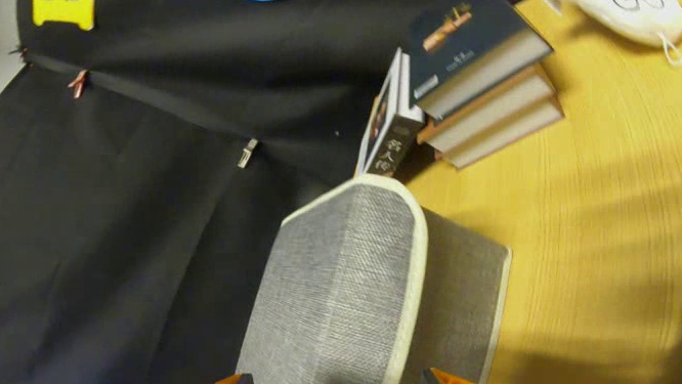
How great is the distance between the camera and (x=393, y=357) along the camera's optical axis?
0.173 m

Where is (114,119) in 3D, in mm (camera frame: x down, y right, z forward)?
(-324, -773, 951)

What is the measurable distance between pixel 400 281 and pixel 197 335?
0.853 meters

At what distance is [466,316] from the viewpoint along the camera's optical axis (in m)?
0.240

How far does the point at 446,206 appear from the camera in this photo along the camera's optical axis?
1.385 feet

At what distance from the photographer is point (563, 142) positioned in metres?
0.293

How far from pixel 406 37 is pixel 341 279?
67.3 centimetres

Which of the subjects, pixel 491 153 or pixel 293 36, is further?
pixel 293 36

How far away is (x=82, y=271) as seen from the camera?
2.432ft

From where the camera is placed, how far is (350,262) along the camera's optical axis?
0.204 meters

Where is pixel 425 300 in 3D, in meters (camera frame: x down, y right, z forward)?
(0.086, 0.060, 0.221)

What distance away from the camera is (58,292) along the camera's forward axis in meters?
0.681

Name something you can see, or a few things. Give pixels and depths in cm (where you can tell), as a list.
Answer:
- grey fabric storage box (340, 320): 18.7 cm
- wooden table (628, 167)

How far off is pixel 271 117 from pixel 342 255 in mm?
883

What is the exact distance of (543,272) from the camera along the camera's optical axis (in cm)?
25.6

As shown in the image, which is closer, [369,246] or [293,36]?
[369,246]

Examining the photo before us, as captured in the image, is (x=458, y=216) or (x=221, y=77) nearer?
(x=458, y=216)

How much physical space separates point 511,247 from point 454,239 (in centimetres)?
9.8
